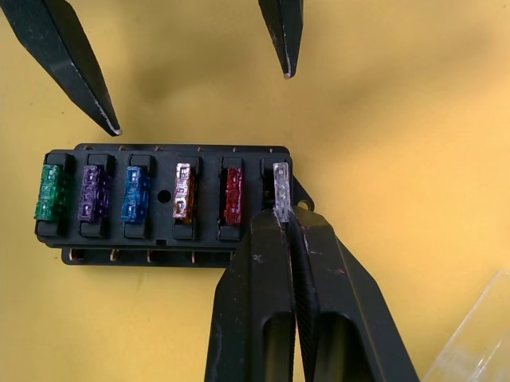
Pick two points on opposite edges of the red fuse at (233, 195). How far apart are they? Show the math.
Actual size ≈ 2.0 cm
Opposite edges: (232, 224), (234, 168)
Apparent size = √((234 - 232)² + (224 - 168)²) = 56 px
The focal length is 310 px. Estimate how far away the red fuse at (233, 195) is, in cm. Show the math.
Distance from the camera = focal length · actual size / apparent size = 310 · 2.0 / 56 = 11.1 cm
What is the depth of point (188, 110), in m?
0.144
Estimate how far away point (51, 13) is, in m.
0.097
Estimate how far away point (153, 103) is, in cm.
14.4
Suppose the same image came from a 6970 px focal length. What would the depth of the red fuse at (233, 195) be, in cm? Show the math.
Distance from the camera = focal length · actual size / apparent size = 6970 · 2.0 / 56 = 248.9 cm
